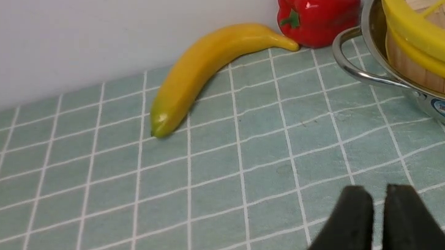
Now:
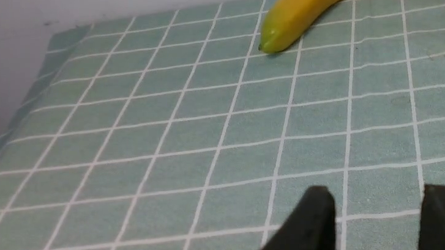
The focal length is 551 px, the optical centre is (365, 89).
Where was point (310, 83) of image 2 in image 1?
[203, 162]
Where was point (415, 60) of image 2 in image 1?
[291, 128]
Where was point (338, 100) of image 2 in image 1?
[232, 176]
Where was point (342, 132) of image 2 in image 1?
[239, 206]
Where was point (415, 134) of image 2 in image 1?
[299, 200]
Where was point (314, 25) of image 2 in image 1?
[197, 100]
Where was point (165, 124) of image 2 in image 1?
[78, 221]
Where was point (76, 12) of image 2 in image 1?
out of view
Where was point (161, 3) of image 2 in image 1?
[42, 90]
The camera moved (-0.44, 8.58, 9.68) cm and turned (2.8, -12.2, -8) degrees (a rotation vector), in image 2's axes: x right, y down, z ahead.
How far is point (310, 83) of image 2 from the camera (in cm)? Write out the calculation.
Same point in image 1: (203, 162)
Lens distortion: small
With the camera's turn undone = (203, 162) rotated by (-2.8, 12.2, 8) degrees = (314, 172)
Shift in y = 172 − 83 = 89 px
Pixels from centre = 172 − 89 = 83 px
Depth = (focal length × move down − pixels from centre × move ahead) / shift = (551 × 8.58 − 83 × 9.68) / 89 = (4727.58 − 803.44) / 89 = 3924.14 / 89 = 44.1 cm
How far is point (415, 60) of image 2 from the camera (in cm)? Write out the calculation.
Same point in image 1: (291, 128)
Lens distortion: small
With the camera's turn undone = (291, 128) rotated by (-2.8, 12.2, 8) degrees = (402, 152)
Shift in y = 152 − 60 = 92 px
Pixels from centre = 152 − 89 = 63 px
Depth = (focal length × move down − pixels from centre × move ahead) / shift = (551 × 8.58 − 63 × 9.68) / 92 = (4727.58 − 609.84) / 92 = 4117.74 / 92 = 44.8 cm
